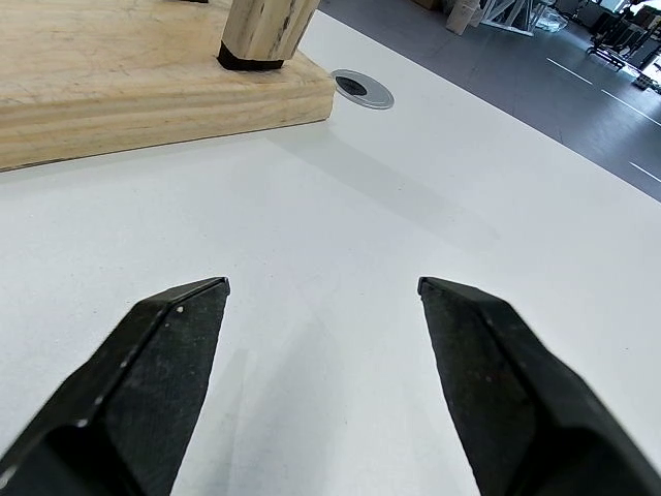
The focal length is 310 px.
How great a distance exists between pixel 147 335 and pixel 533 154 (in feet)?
1.125

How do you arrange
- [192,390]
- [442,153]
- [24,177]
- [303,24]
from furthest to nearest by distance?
[442,153] → [303,24] → [24,177] → [192,390]

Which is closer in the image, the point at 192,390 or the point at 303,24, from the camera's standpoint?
the point at 192,390

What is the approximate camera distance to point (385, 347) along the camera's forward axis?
0.129 metres

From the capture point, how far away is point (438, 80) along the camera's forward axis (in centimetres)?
33.2

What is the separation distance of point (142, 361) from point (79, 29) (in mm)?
191

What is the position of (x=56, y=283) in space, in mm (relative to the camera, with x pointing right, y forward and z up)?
(-94, 110, -5)

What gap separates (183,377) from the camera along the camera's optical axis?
0.237 ft

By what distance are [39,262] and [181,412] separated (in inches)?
3.45

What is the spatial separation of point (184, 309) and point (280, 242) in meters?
0.076

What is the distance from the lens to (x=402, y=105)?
270 mm

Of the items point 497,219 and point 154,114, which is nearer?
point 154,114

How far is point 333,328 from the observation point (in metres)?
0.128

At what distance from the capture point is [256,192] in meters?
0.161

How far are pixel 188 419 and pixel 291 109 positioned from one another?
18.3 centimetres

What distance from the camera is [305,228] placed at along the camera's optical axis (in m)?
0.156

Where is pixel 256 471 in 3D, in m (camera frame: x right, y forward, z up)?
(-0.020, 0.091, -0.059)

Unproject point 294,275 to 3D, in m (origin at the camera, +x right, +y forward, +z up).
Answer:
(-0.014, 0.137, -0.003)

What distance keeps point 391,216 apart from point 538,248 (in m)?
0.104

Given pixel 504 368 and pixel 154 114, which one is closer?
pixel 504 368

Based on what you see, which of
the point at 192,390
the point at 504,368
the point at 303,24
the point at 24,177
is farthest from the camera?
the point at 303,24

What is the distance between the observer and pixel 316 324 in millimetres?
126

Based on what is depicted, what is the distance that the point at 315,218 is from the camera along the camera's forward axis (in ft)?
0.534
